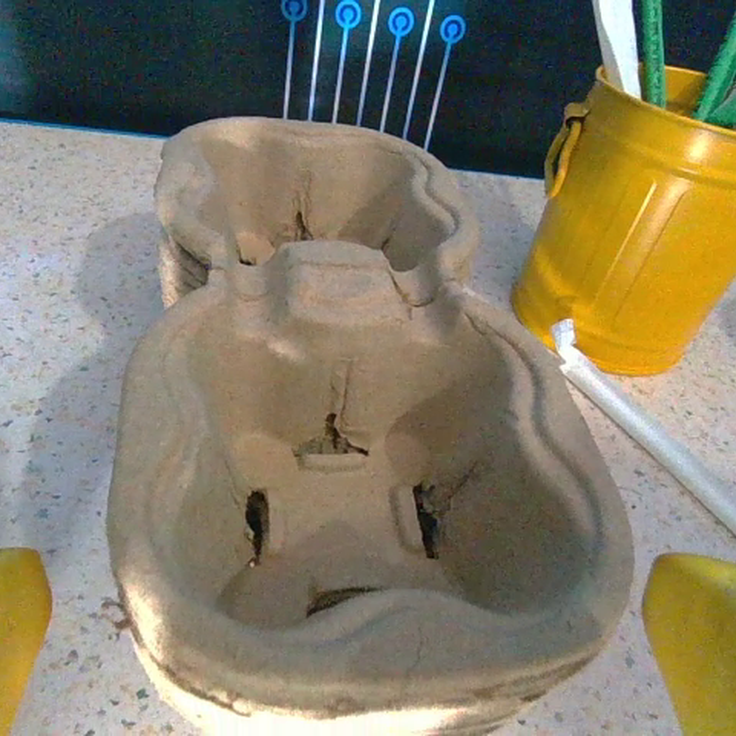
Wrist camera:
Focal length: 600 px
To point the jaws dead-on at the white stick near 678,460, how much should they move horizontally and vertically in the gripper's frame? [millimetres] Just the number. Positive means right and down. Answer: (137, 71)
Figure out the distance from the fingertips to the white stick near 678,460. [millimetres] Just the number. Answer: 203
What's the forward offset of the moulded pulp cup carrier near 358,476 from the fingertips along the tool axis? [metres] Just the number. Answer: 0.068
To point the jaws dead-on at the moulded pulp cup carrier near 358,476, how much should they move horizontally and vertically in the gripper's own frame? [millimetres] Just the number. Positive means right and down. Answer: (4, 31)
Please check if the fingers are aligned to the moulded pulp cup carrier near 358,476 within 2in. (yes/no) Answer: Yes
